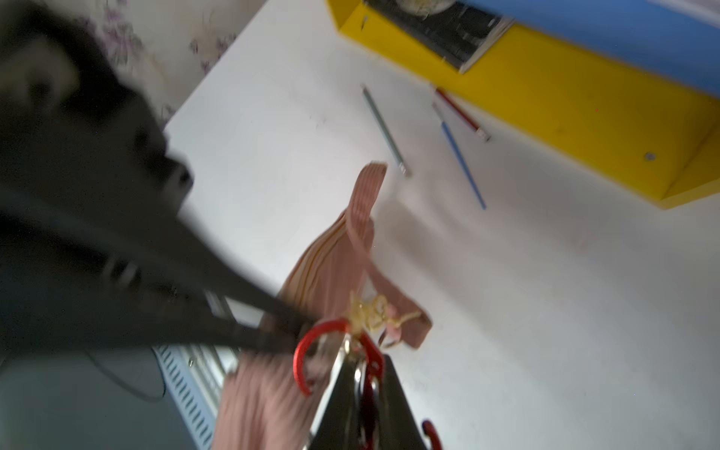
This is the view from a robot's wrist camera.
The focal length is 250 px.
<question>What distance separates the surface at (186, 40) from the camera? Reply in plain English.</question>
<answer>50.6 cm or so.</answer>
<question>What's the distance to the surface at (449, 37) from the camera position? Reply in plain English.</question>
<answer>Looks like 34.9 cm.</answer>
<question>What distance separates the surface at (473, 366) from the camera? Reply in plain English.</question>
<answer>It's roughly 28.8 cm from the lens.</answer>
